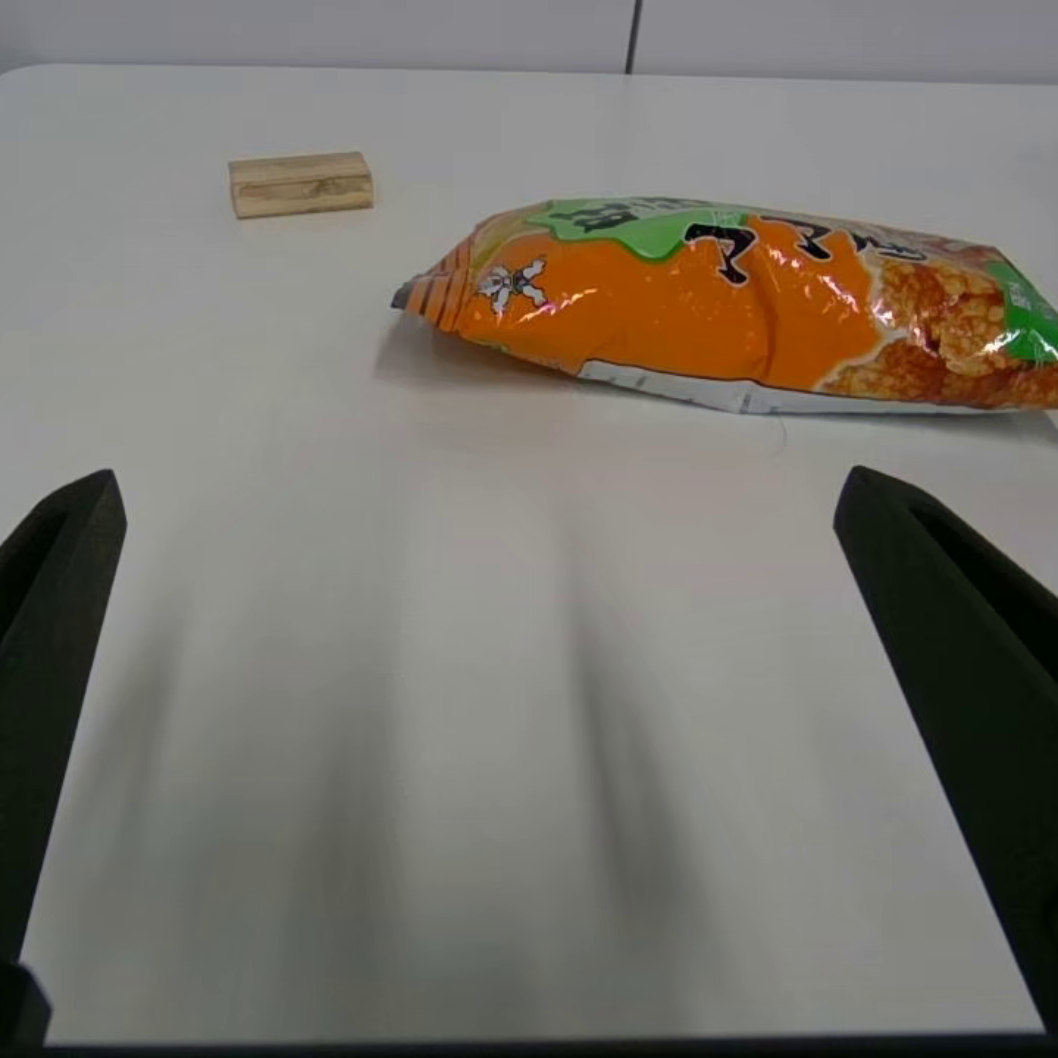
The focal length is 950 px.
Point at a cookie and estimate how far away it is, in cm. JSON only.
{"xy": [760, 310], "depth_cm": 28.5}
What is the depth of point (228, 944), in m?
0.177
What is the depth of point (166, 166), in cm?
46.1
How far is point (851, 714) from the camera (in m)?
0.218
